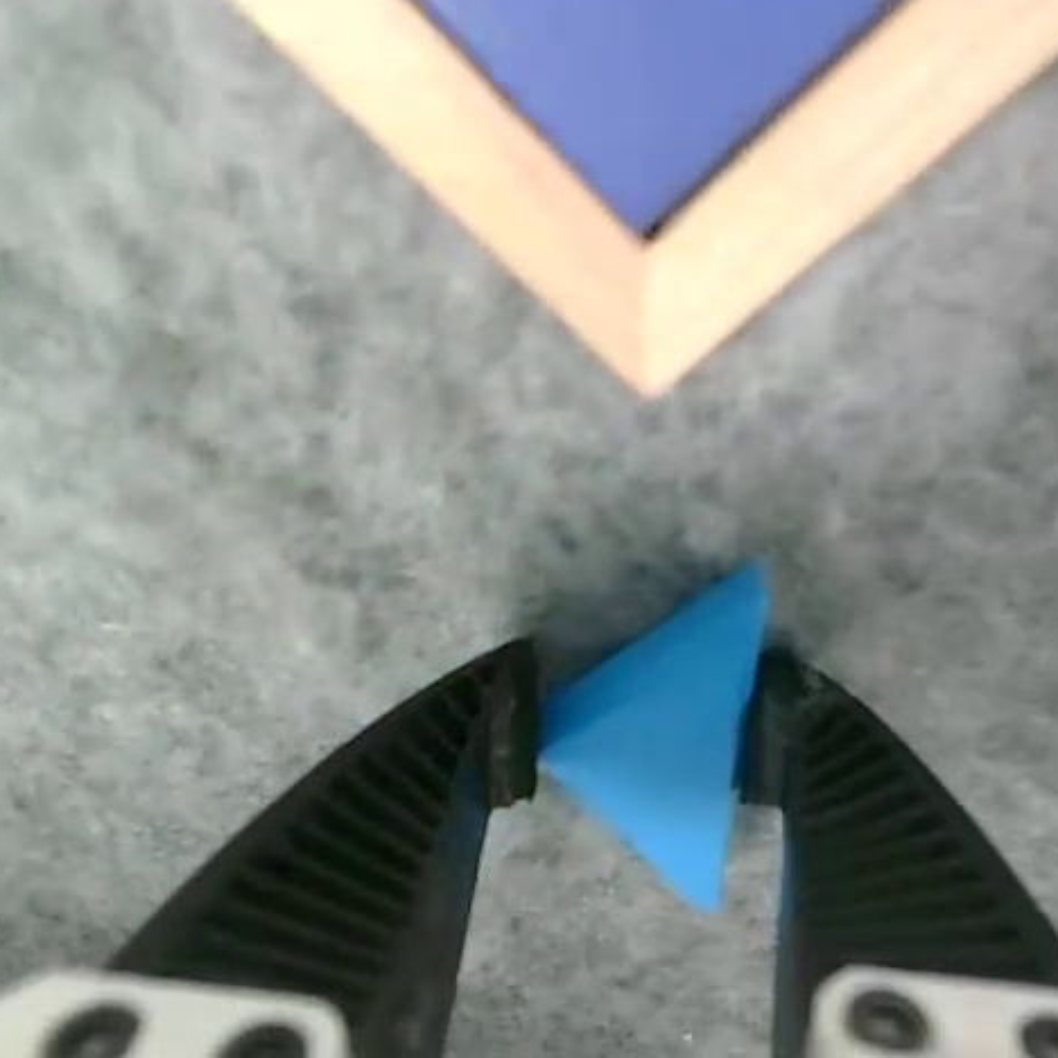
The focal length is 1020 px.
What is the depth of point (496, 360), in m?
0.103
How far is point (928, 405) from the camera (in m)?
0.103
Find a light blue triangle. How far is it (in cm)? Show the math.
Location: (663, 726)
Opposite edges: (545, 707), (737, 737)
Span in pixels = sqrt((737 - 545)**2 + (737 - 707)**2) = 194 px
Actual span ~ 2.3 cm
Distance = focal length * actual span / span in pixels = 1020 * 2.3 / 194 = 12.1 cm
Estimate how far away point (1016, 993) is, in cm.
7.4
